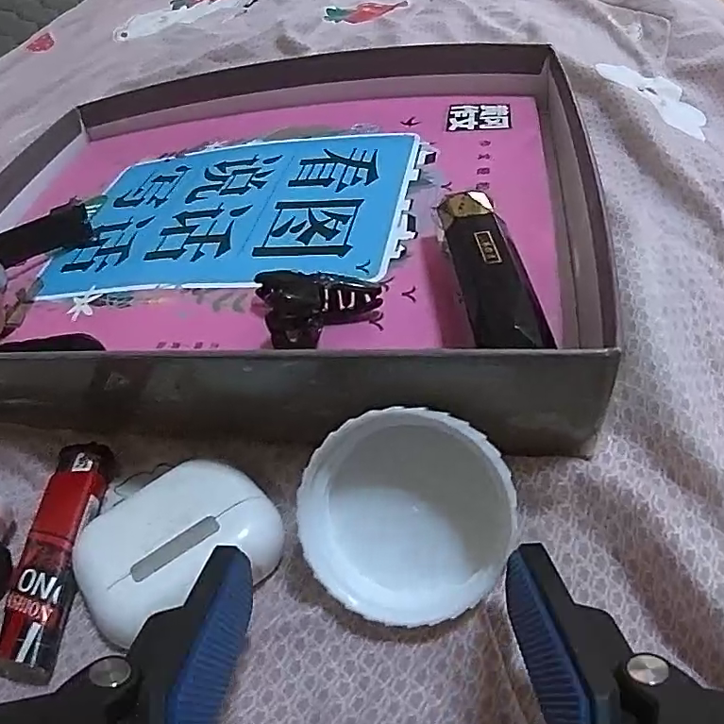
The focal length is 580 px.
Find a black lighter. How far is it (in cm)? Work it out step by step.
Location: (489, 273)
Edges: (458, 288), (523, 263)
Apparent size = √((523 - 458)² + (288 - 263)²) = 70 px
Actual size ≈ 2.0 cm
Distance = focal length × actual size / apparent size = 580 × 2.0 / 70 = 16.6 cm
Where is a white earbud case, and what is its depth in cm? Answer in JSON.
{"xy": [177, 547], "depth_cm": 14.0}
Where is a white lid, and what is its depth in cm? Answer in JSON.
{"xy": [409, 528], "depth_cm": 13.4}
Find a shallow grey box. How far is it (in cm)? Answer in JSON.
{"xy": [239, 395], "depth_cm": 15.0}
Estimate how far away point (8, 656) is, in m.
0.125
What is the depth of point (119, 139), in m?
0.321
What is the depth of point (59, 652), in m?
0.135
